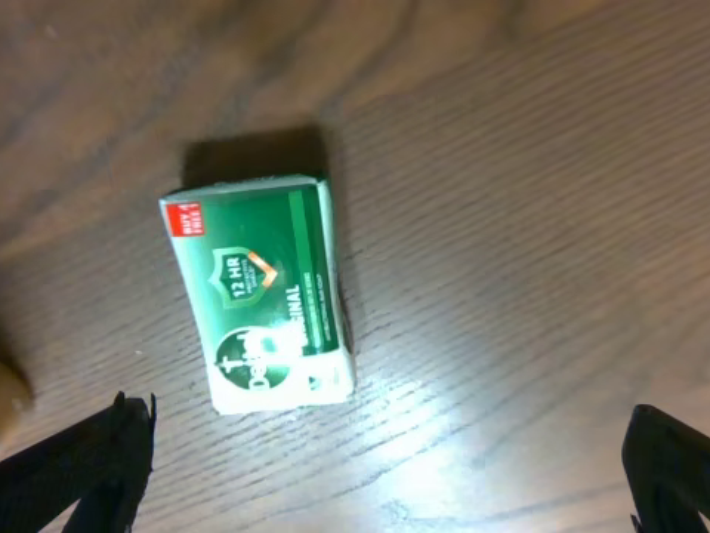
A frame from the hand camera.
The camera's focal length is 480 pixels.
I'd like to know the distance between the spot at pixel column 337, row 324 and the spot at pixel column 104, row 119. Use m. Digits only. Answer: 0.110
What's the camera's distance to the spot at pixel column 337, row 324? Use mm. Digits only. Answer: 173
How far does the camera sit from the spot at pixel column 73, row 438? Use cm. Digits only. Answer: 7.8
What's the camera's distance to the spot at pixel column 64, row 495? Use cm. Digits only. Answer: 7.5
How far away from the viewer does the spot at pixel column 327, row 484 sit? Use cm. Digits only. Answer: 23.4
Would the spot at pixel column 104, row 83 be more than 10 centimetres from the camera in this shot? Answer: yep
